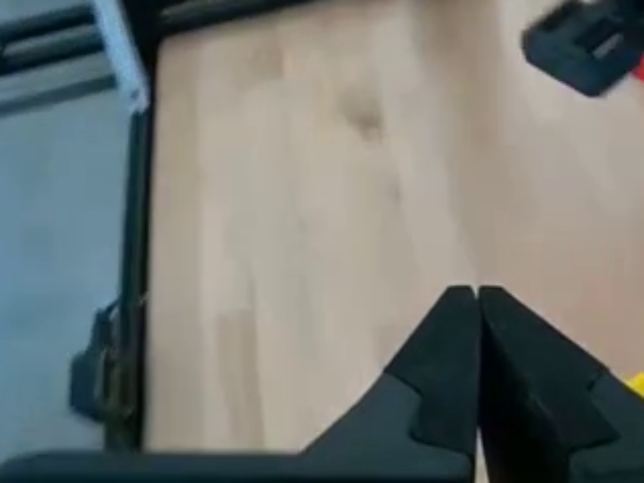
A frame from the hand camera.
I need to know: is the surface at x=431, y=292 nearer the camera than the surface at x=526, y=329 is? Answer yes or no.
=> No
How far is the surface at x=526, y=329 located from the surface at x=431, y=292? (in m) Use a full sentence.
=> Taking depth into account, the surface at x=526, y=329 and the surface at x=431, y=292 are 0.46 metres apart.
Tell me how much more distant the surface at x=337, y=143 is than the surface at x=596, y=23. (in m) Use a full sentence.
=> How much farther the surface at x=337, y=143 is than the surface at x=596, y=23 from the camera: 0.35 metres.
